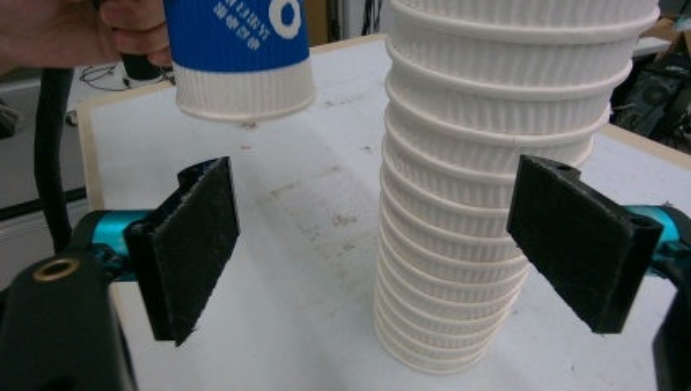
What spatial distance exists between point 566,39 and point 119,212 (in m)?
0.12

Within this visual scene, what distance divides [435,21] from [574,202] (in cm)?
6.0

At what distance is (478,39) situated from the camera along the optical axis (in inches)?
3.82

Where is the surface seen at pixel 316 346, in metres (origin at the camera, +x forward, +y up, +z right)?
(0.223, -0.095, -0.017)

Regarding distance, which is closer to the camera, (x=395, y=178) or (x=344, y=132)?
(x=395, y=178)

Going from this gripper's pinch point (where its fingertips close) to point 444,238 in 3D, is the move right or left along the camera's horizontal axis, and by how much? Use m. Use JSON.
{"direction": "right", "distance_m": 0.030}

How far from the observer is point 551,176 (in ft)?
0.29

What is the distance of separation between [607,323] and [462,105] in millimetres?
68

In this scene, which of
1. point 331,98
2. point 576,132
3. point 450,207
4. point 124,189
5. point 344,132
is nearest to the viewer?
point 576,132

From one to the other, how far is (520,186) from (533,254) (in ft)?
0.07

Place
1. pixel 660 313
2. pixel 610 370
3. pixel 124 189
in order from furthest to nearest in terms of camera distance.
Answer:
pixel 124 189
pixel 660 313
pixel 610 370

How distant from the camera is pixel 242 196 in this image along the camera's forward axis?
335mm

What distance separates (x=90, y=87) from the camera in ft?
6.12

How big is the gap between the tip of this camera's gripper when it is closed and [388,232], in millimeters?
56

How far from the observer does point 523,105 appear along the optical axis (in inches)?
4.06

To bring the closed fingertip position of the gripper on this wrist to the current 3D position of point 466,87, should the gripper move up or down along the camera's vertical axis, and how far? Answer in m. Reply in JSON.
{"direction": "up", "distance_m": 0.040}

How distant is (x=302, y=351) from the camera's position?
0.22 meters

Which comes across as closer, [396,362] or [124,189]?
[396,362]

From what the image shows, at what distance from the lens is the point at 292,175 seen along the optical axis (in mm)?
357

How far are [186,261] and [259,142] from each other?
343 millimetres

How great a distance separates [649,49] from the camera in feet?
4.83

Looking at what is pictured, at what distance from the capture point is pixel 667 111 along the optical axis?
140.3 cm

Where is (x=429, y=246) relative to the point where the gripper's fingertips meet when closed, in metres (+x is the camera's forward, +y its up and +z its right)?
(0.035, -0.013, 0.027)

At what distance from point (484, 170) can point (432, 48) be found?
1.68 inches

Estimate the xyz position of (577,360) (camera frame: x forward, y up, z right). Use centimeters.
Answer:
(21.4, -10.0, 14.2)

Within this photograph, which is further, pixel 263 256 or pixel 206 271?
pixel 263 256

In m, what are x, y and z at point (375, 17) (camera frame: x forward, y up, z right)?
(1.461, 0.744, 0.131)
